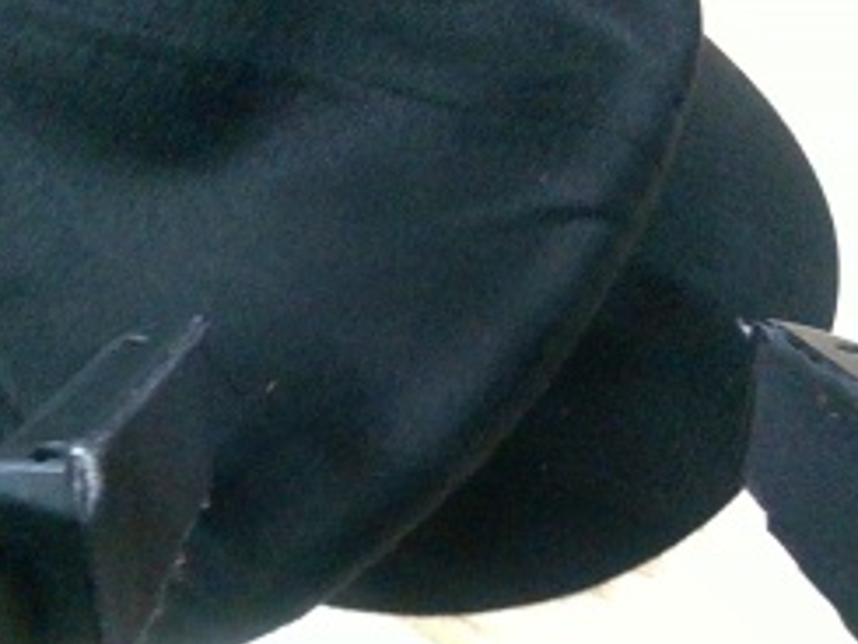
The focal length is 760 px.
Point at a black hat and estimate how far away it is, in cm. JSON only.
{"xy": [383, 138], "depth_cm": 14.0}
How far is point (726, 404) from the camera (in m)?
0.165
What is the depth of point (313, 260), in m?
0.139
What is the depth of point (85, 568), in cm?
6.8
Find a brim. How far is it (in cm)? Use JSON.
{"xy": [607, 481], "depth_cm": 16.4}
